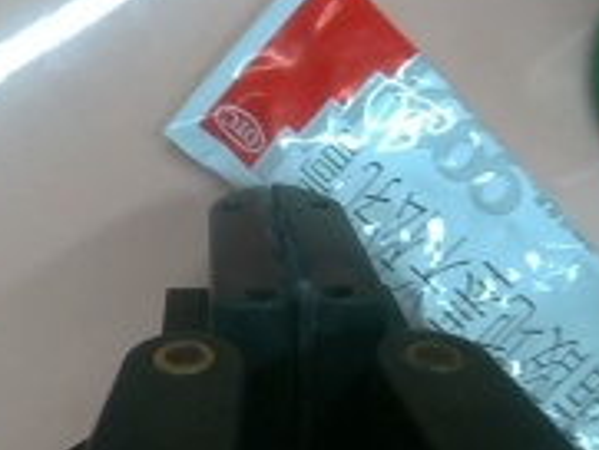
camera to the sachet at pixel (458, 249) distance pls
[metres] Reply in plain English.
0.109 metres.
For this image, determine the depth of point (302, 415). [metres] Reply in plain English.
Close to 0.070 metres.
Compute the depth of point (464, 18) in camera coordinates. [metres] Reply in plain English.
0.112 metres from the camera.
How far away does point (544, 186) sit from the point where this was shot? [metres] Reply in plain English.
I'd estimate 0.113 metres.
